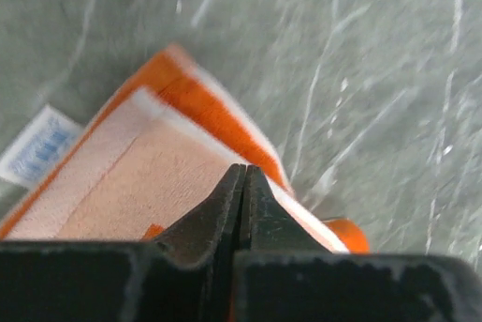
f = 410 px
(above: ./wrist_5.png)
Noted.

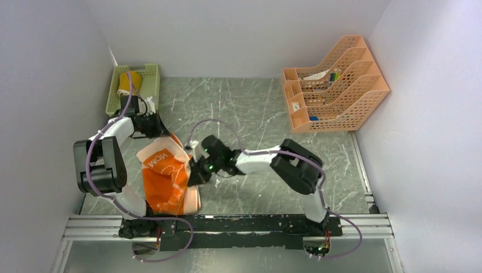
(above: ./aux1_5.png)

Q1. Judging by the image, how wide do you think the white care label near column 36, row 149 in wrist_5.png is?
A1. 1.8cm

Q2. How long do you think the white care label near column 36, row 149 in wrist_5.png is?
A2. 3.5cm

